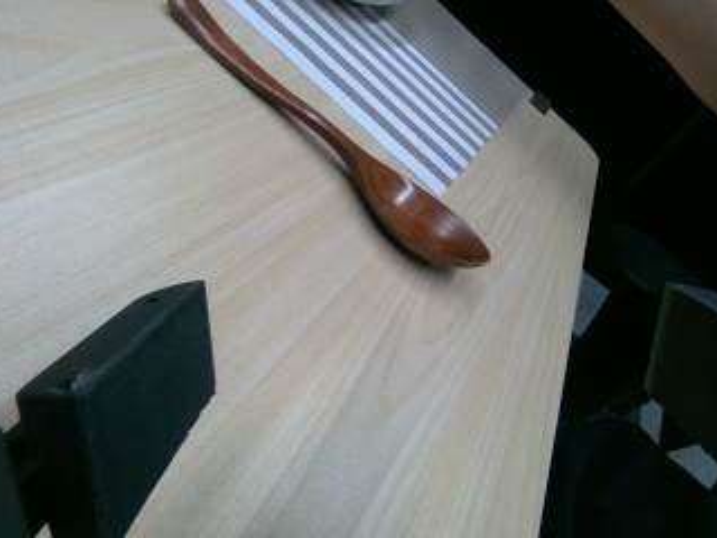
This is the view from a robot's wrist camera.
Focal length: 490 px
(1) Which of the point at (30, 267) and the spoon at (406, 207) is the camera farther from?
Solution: The spoon at (406, 207)
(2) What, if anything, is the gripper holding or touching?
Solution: The gripper is open and isn't holding anything.
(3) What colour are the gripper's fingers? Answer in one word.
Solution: Black
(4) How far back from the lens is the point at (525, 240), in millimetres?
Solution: ~282 mm
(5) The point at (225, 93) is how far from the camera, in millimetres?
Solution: ~212 mm
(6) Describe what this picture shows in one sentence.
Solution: A brown wooden spoon lies on a light wood-grain table beside a striped mat, with the dark fingers of an open gripper in the foreground.
